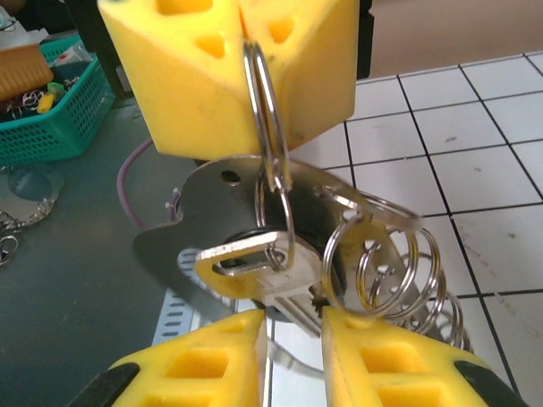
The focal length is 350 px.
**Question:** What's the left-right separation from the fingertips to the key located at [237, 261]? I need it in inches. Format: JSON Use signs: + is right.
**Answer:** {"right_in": -0.5}

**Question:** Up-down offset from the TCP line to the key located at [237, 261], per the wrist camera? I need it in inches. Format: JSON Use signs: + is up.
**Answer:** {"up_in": 1.1}

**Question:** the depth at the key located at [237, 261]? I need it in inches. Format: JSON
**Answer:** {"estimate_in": 2.9}

